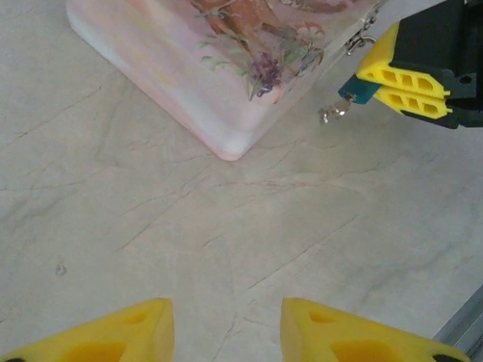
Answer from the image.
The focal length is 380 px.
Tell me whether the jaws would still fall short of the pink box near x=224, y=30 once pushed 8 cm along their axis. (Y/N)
Y
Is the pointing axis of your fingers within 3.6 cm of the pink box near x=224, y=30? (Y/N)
N
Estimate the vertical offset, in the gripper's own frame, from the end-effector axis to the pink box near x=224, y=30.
up 5.4 cm
